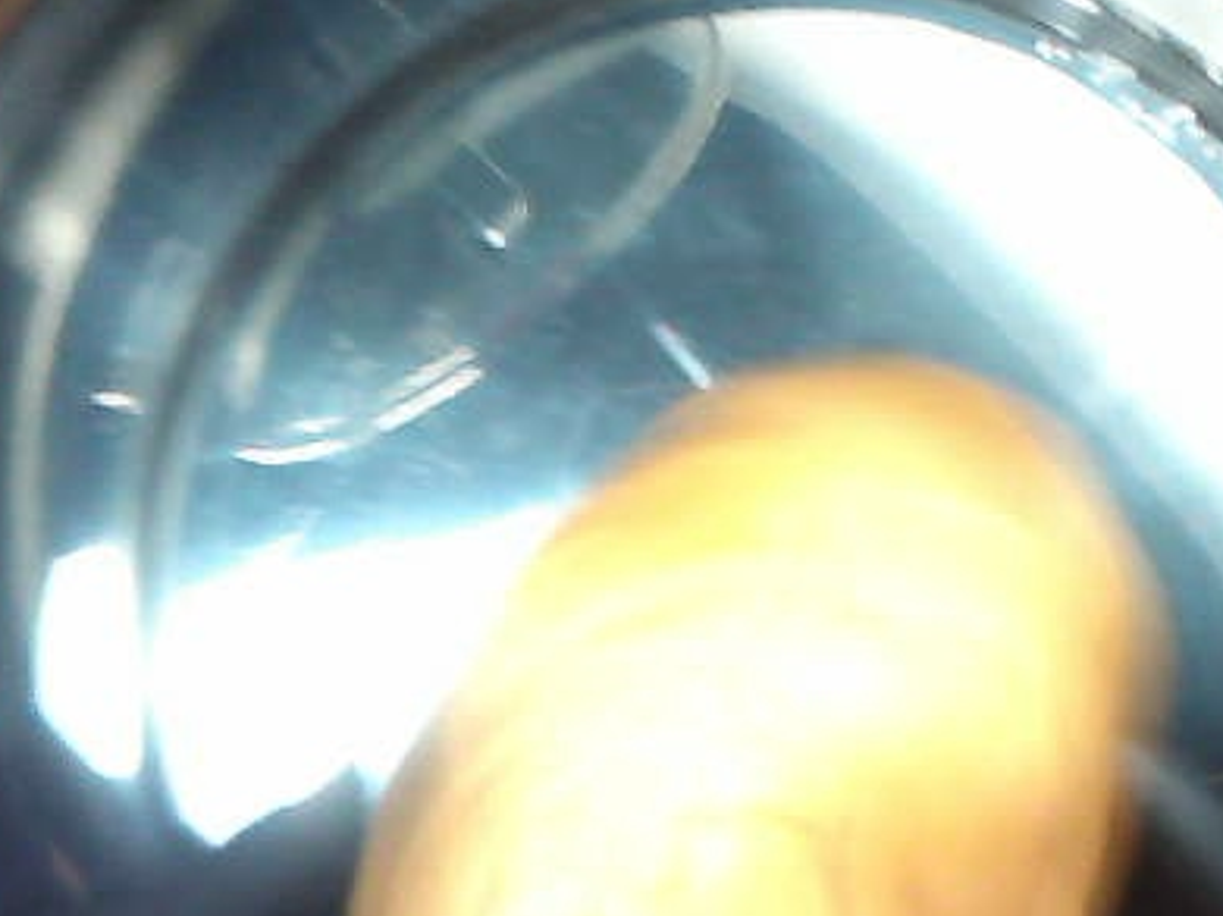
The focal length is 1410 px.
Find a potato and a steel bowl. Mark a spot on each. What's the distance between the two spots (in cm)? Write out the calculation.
Potato: at (738, 785), depth ≈ 7.9 cm
Steel bowl: at (1020, 158), depth ≈ 14.8 cm
Difference in the image plane ≈ 5.7 cm
Depth difference = 14.8 − 7.9 = 6.9 cm
Total distance = √(difference in the image plane² + depth difference²) = √(5.7² + 6.9²) = 8.9 cm
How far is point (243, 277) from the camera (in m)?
0.150
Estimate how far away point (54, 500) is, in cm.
14.6
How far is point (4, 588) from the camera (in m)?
0.144
